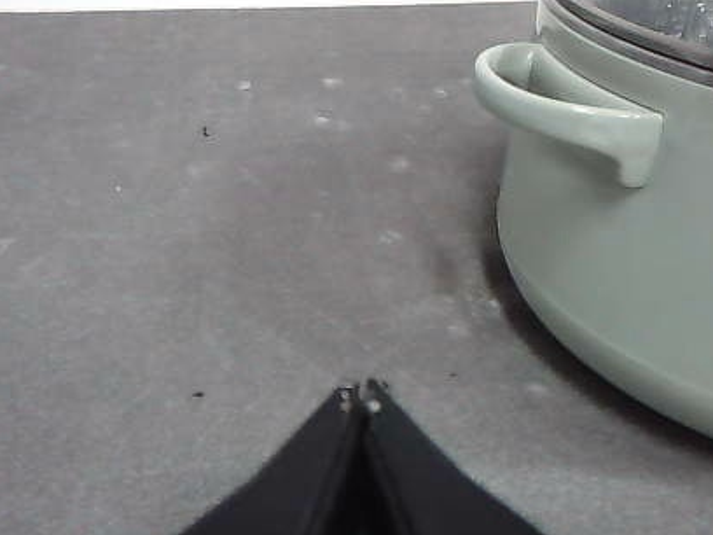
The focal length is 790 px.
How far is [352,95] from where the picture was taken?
0.563 meters

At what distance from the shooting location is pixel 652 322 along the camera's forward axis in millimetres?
262

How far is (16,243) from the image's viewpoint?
394mm

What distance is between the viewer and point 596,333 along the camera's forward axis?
287 millimetres

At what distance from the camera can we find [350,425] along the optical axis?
4.42 inches

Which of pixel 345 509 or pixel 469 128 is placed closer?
pixel 345 509

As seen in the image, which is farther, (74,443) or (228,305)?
(228,305)

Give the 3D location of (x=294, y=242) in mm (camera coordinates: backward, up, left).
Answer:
(-400, 13, 31)

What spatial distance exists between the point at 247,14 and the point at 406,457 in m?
0.672

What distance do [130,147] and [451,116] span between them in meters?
0.209

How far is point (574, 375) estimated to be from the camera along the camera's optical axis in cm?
31.9

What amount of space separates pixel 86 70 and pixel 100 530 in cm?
42.9

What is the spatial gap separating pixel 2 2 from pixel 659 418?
662 mm

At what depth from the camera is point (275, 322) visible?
0.346m

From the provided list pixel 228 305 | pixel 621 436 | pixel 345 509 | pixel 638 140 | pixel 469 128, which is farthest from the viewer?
pixel 469 128

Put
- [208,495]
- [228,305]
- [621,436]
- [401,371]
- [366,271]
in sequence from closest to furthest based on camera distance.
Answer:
[208,495] → [621,436] → [401,371] → [228,305] → [366,271]

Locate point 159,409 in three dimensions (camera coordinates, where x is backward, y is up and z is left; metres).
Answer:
(-0.300, -0.054, 0.074)

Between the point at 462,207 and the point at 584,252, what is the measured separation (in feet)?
0.515

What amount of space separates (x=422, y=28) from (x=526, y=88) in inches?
16.39

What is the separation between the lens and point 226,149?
0.488 metres

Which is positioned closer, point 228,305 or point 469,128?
point 228,305

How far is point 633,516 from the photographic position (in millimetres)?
263

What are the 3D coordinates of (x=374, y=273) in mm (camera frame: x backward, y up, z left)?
(-378, -3, -9)
